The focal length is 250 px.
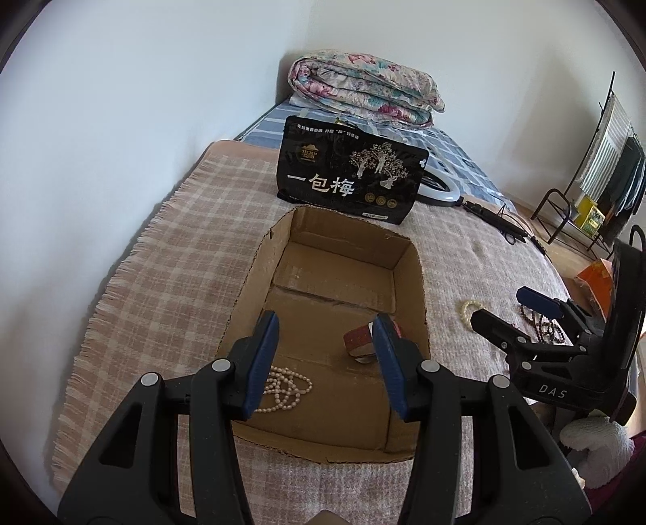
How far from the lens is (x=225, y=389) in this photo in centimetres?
6.4

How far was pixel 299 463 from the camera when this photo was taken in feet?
0.541

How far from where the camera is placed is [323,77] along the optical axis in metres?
0.891

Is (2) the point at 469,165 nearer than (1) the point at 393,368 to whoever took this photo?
No

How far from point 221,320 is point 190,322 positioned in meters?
0.036

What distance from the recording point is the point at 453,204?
1.803 ft

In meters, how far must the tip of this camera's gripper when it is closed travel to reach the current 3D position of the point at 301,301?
0.155

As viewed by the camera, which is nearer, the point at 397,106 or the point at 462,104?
the point at 397,106

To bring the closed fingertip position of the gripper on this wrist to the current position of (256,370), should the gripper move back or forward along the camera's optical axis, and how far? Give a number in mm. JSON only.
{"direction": "back", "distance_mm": 55}

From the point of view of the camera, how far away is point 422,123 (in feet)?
3.393

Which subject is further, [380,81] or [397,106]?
[397,106]

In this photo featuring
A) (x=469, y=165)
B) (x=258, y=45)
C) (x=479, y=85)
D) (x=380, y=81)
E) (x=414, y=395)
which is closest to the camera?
(x=414, y=395)

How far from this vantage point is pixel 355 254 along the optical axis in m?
0.341

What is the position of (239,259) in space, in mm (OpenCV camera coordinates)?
(-109, 6, 309)

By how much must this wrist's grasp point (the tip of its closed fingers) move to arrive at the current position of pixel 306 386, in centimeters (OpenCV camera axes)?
(-1.6, 9.1, 8.3)

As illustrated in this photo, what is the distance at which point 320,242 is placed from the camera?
0.338 m

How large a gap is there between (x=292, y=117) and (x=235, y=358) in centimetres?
35.8

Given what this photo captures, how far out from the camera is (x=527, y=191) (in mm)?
1630

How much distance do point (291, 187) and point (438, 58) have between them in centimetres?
154.1

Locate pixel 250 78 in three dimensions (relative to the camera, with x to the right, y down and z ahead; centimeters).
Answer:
(-22.7, -54.2, 60.0)

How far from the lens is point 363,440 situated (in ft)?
0.607

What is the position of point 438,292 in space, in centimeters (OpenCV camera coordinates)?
(17.0, 5.6, 34.0)

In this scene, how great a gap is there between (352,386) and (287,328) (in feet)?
0.298

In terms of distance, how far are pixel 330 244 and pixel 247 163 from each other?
0.959ft

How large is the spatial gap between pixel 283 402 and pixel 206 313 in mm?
126

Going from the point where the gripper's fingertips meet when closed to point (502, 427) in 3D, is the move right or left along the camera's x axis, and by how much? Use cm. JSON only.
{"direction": "right", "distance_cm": 4.8}

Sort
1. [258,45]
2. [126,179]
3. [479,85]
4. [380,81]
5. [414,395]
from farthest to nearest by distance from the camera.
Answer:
[479,85] → [380,81] → [258,45] → [126,179] → [414,395]
